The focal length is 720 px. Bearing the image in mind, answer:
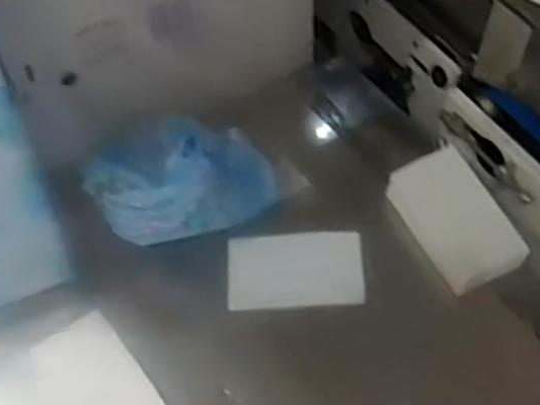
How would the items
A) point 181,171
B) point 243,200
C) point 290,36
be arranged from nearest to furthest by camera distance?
point 181,171 → point 243,200 → point 290,36

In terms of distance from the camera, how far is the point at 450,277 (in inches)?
30.99

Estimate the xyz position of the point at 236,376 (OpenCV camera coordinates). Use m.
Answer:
(-0.035, 0.184, 0.768)

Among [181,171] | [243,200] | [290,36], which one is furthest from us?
[290,36]

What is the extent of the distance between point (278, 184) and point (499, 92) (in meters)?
0.29

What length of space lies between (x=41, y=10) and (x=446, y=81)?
1.620 feet

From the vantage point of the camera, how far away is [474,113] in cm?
84.7

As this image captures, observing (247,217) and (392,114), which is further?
(392,114)

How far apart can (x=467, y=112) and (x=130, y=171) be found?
0.40m

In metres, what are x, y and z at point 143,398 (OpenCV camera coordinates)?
(-0.126, 0.196, 0.728)

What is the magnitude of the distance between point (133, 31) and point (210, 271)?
0.971 feet

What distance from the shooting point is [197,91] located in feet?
2.97

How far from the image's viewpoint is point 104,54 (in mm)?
847

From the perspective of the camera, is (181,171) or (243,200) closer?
(181,171)

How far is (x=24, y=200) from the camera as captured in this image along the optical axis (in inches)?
27.76

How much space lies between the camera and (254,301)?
81.2 cm

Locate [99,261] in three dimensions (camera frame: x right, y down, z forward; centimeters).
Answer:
(-19.0, 6.6, 81.7)

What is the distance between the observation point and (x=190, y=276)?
0.83 meters

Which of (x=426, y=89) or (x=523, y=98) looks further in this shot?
(x=426, y=89)

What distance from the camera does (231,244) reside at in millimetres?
845

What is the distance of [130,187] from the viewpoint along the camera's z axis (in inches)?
30.33

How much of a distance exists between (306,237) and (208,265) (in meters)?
0.12

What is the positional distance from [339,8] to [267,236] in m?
0.41
